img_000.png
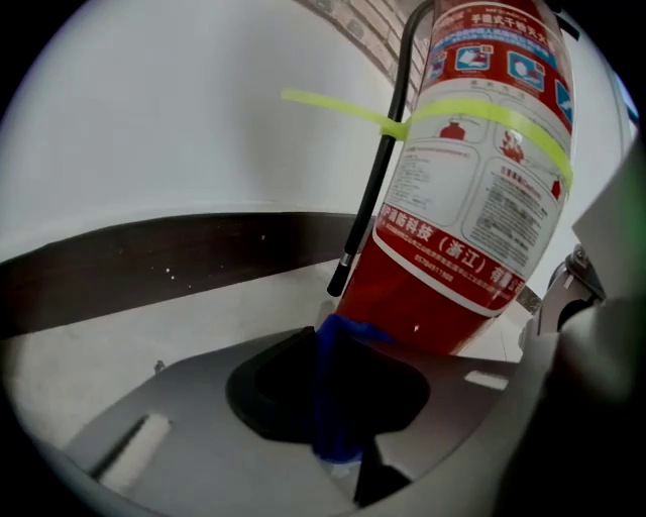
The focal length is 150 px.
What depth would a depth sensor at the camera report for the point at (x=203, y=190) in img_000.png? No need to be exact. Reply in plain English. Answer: That's 11 centimetres.
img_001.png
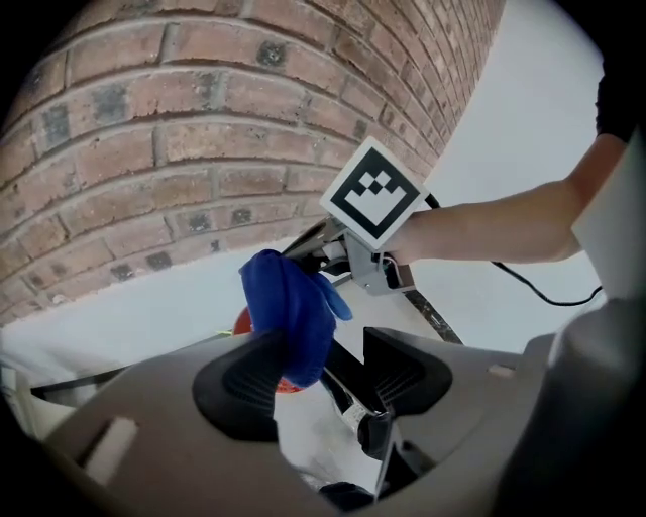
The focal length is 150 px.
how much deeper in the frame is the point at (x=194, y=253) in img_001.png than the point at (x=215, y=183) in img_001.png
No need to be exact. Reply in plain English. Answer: Just about 5 centimetres.
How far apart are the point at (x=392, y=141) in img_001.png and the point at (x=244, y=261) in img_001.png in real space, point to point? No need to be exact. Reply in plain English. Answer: Around 48 centimetres.
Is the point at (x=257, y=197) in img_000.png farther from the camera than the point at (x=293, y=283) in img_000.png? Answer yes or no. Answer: no
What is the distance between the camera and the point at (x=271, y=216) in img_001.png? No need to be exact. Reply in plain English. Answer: Maybe 30 centimetres.
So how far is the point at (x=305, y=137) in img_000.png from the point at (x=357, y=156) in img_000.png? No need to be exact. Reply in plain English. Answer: About 10 centimetres apart.
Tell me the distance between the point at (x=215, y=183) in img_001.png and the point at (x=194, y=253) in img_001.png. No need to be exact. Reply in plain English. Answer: Close to 14 centimetres.
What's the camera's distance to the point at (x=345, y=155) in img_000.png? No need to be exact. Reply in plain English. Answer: The depth is 20 centimetres.
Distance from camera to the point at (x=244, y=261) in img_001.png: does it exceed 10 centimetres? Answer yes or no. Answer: yes
